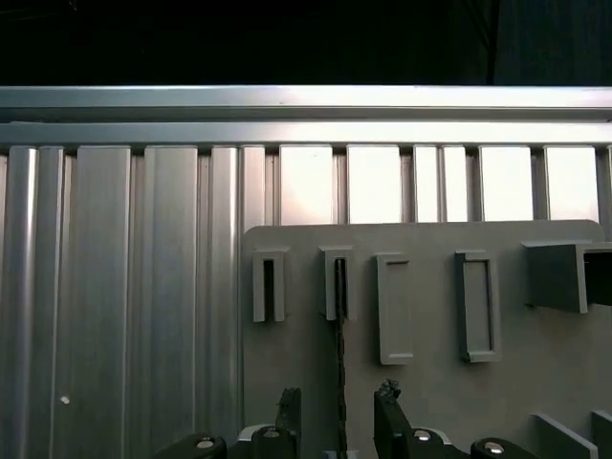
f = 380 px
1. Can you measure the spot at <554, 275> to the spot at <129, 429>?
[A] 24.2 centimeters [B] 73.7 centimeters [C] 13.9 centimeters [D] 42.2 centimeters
[A]
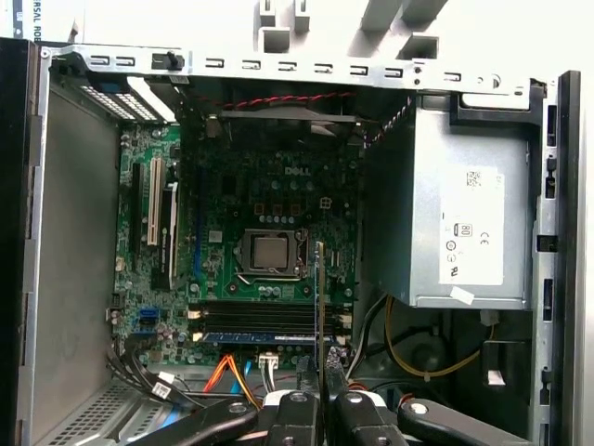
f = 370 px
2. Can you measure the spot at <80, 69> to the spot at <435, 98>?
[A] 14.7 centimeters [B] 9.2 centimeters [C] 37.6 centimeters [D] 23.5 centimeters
[D]
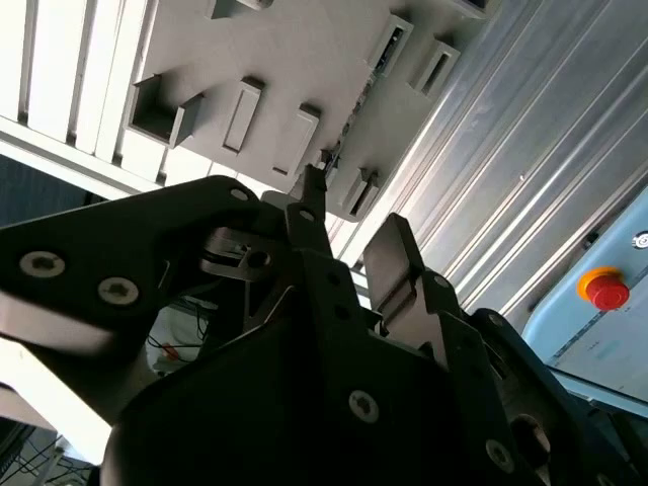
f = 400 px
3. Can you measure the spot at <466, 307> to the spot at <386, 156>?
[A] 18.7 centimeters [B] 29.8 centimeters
[A]
